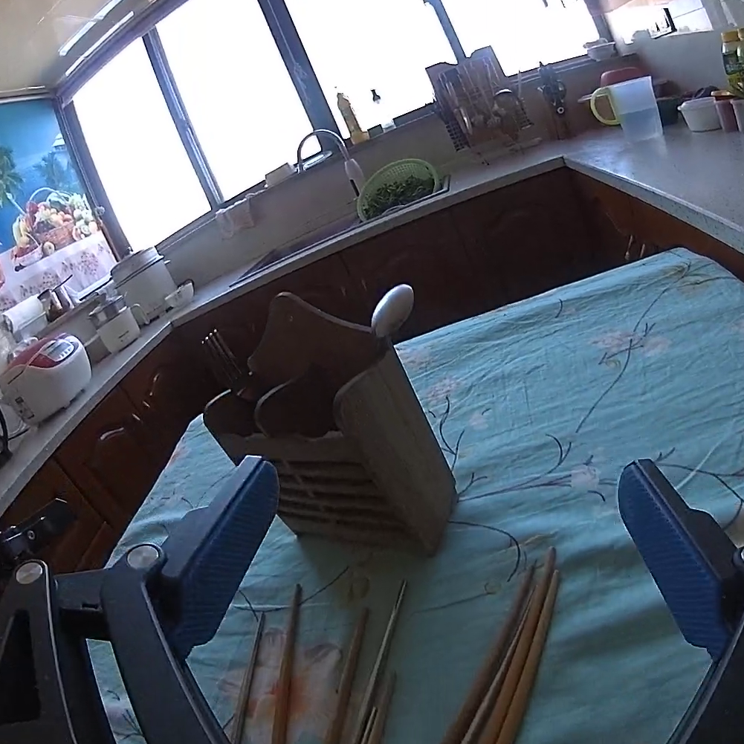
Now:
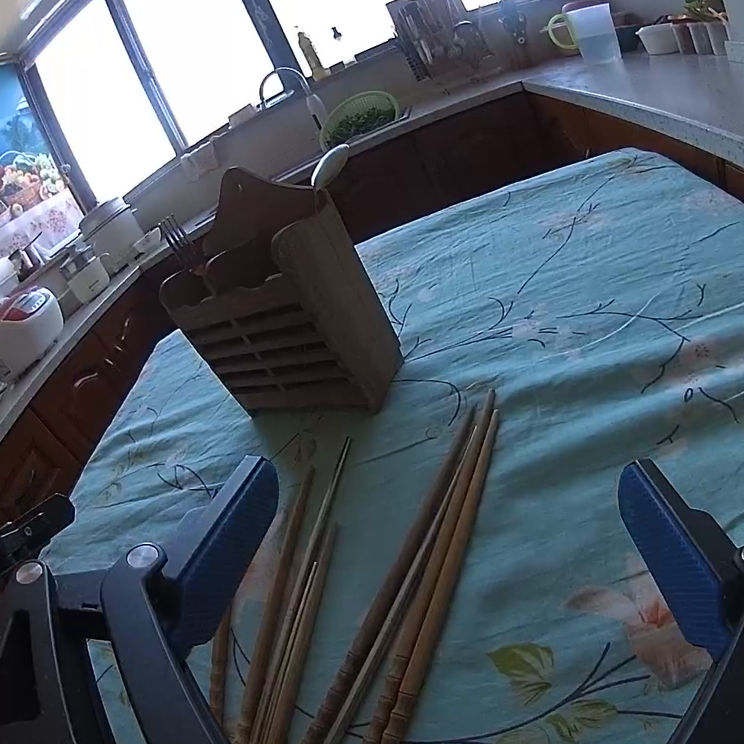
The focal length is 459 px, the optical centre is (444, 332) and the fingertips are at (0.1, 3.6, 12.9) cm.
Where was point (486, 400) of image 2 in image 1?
[546, 558]
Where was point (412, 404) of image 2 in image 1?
[470, 553]
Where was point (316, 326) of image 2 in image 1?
[376, 483]
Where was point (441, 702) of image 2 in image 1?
out of view
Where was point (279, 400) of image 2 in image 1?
[328, 529]
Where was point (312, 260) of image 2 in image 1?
[371, 413]
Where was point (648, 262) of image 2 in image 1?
[708, 403]
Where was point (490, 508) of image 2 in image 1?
[549, 671]
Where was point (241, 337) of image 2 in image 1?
[292, 475]
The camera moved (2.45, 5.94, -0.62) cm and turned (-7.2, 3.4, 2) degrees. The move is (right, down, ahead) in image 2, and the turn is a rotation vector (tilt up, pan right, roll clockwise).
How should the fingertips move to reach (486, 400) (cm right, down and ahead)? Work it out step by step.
Same point in image 1: (546, 558)
Lens distortion: too large to triangulate
Depth by eye ≈ 26.5 cm
Right of the camera = (x − centre x) × depth / focal length = (486 − 444) × 26.5 / 459 = 2.4 cm
Down from the camera = (y − centre y) × depth / focal length = (400 − 332) × 26.5 / 459 = 3.9 cm
Offset = (right, down, depth) − fingertips = (2.4, 3.9, 26.5) − (0.1, 3.6, 12.9) = (2.3, 0.3, 13.6) cm
Between the fingers? no
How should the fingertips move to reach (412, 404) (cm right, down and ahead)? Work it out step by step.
Same point in image 1: (470, 553)
Lens distortion: too large to triangulate
Depth by eye ≈ 28.8 cm
Right of the camera = (x − centre x) × depth / focal length = (412 − 444) × 28.8 / 459 = -2.0 cm
Down from the camera = (y − centre y) × depth / focal length = (404 − 332) × 28.8 / 459 = 4.5 cm
Offset = (right, down, depth) − fingertips = (-2.0, 4.5, 28.8) − (0.1, 3.6, 12.9) = (-2.1, 0.9, 15.9) cm
Between the fingers? no
